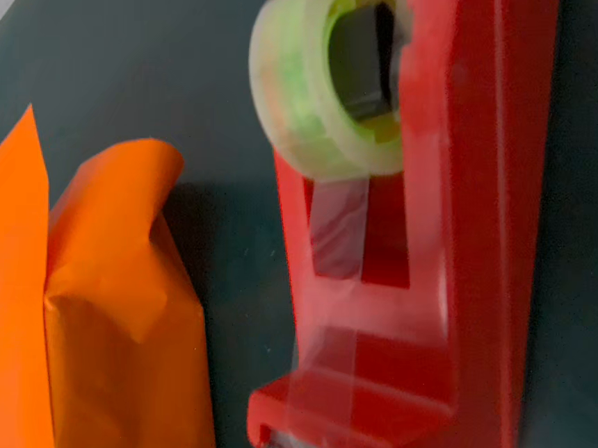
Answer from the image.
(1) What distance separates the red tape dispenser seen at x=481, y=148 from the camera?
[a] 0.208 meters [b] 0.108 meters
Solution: [b]
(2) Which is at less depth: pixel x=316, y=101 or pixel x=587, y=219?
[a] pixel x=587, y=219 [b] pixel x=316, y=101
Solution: [b]
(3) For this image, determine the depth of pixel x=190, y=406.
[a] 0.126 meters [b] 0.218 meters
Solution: [b]
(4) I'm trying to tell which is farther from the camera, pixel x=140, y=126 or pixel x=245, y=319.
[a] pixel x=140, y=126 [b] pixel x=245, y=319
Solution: [a]
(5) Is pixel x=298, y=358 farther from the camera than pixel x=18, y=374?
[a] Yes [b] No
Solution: [b]
